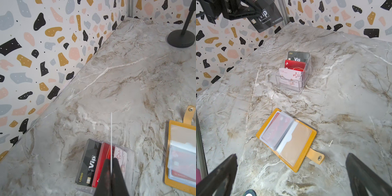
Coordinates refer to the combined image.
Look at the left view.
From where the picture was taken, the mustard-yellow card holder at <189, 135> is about 11 in away.
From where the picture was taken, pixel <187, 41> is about 18 in away.
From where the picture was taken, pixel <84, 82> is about 19 in away.
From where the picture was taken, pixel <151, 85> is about 15 in away.
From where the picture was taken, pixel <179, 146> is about 10 in away.
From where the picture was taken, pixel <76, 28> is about 18 in away.
